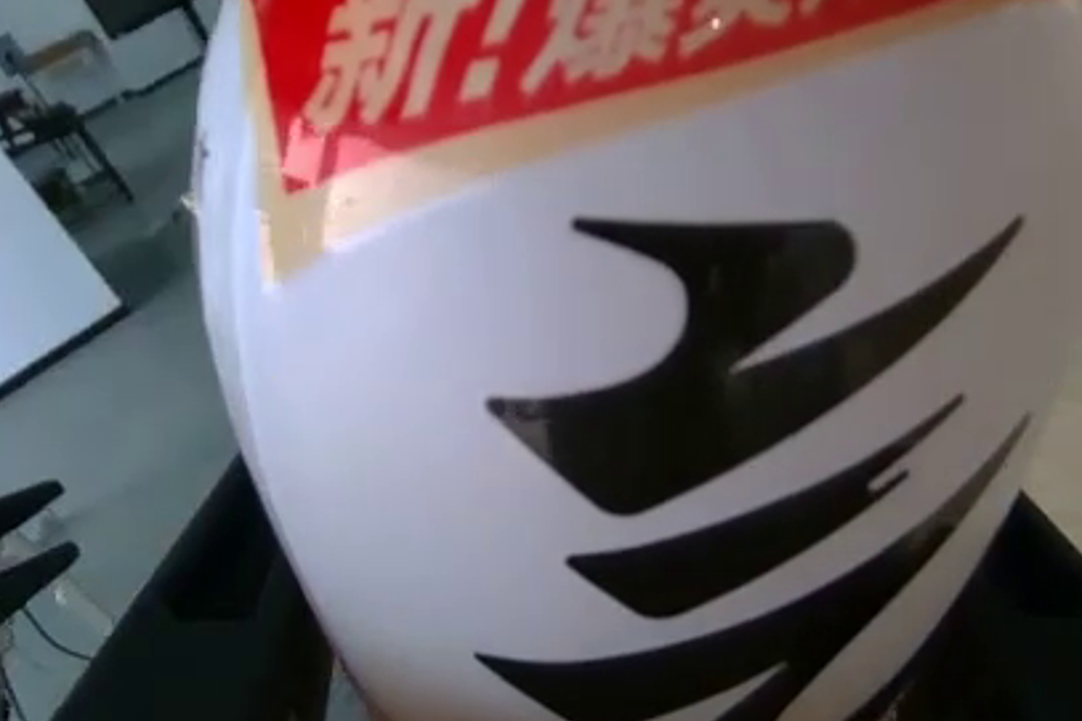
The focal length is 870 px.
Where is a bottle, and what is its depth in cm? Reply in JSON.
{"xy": [652, 190], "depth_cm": 5.4}
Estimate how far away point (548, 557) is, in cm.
6.5
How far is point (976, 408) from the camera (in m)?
0.063
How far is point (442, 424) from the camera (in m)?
0.061
